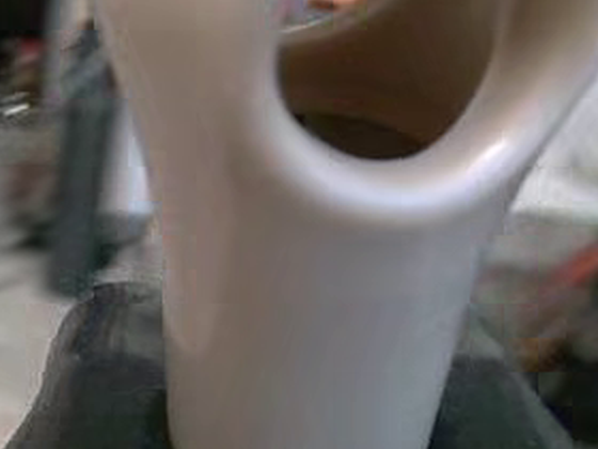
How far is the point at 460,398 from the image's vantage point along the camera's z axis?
7.8 cm

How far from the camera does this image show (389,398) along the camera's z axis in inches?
2.38

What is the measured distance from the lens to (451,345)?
0.063m

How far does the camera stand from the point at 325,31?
6.7 centimetres

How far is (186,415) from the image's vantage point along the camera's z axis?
0.208 ft

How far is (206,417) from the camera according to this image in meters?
0.062

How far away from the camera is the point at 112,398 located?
0.069 metres

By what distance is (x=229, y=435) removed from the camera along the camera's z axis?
6.1 cm

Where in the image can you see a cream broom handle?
[293,204]

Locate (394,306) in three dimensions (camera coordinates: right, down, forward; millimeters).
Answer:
(6, 5, 57)
